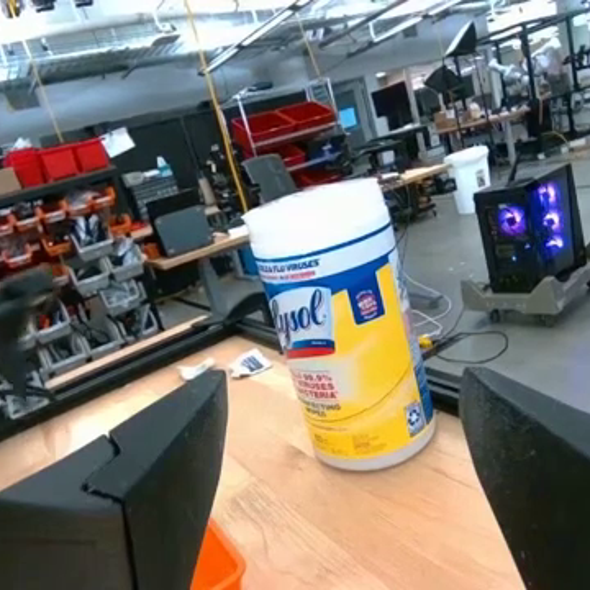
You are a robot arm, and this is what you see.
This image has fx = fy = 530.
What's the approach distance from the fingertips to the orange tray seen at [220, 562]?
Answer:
12.3 centimetres
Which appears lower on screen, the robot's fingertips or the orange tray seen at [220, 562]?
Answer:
the orange tray seen at [220, 562]
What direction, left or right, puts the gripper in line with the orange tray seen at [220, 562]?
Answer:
left
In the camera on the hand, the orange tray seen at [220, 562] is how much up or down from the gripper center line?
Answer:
18.1 centimetres down
